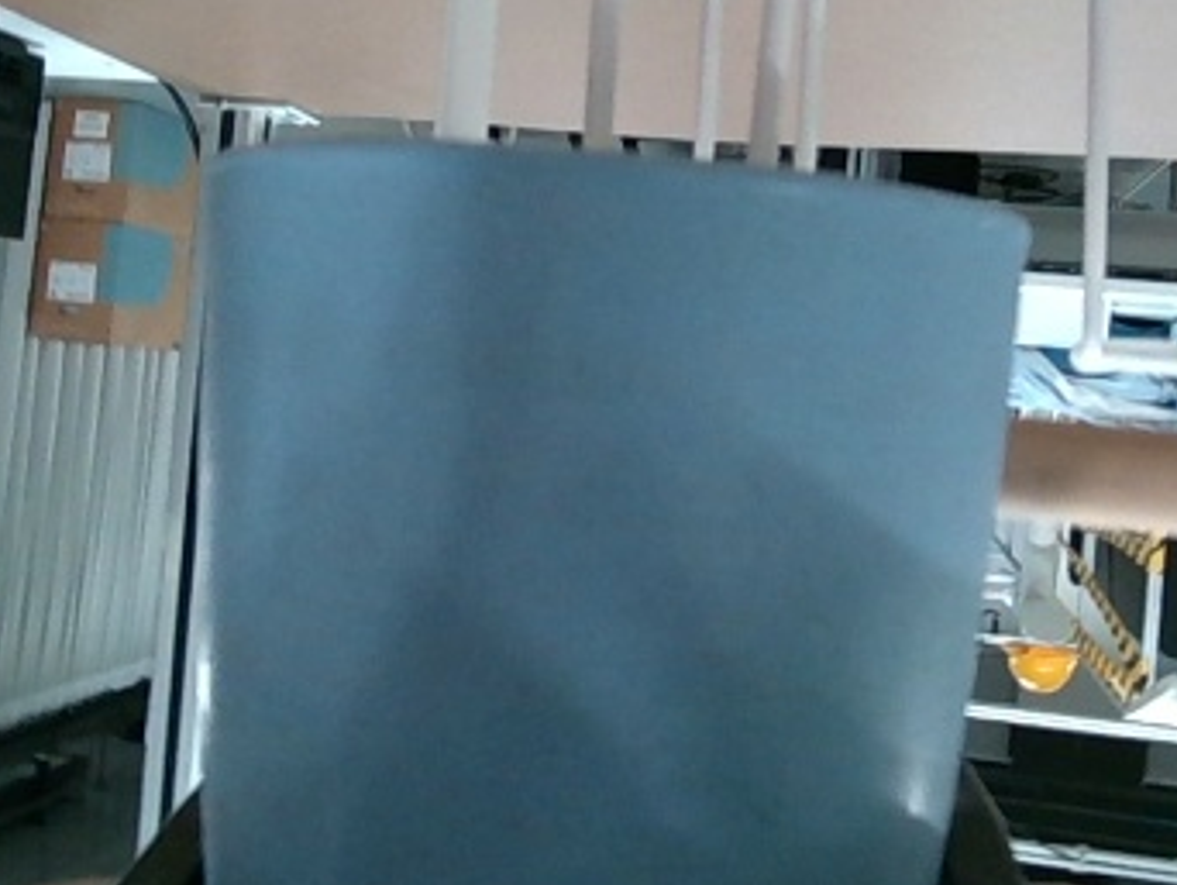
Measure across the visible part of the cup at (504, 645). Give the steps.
True size ~ 6.1 cm
Edges: (211, 645), (972, 645)
Apparent size = 972 - 211 = 761 px
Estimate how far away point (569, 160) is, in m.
0.088
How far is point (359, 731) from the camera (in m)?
0.096
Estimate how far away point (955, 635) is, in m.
0.108
